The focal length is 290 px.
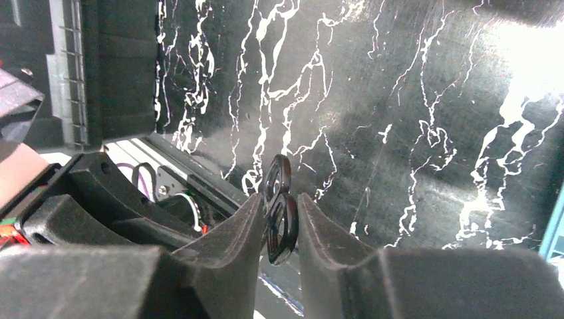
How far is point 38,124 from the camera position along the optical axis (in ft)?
1.096

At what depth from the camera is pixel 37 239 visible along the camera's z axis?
125mm

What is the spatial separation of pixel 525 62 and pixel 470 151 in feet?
0.199

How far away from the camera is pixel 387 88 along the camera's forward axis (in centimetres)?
22.3

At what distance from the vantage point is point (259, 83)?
0.998 ft

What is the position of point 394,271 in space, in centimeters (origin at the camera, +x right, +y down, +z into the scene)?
(1.3, 1.3, 3.3)

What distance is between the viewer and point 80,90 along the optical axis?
337 millimetres

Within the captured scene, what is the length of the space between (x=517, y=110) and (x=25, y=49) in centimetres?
44.0

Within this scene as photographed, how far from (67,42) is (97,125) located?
4.06 inches

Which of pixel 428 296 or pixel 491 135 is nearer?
pixel 428 296

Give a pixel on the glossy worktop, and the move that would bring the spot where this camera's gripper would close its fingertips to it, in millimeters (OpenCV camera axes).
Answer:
[525, 66], offset (147, -76, 20)

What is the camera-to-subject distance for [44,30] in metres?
0.301

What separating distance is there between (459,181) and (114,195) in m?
0.226

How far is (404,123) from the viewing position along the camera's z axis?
0.220 m

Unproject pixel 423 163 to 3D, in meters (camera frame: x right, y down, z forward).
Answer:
(0.106, 0.001, 0.217)

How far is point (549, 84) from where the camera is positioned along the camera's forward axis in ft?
0.540

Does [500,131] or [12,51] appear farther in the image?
[12,51]

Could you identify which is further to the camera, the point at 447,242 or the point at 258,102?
the point at 258,102
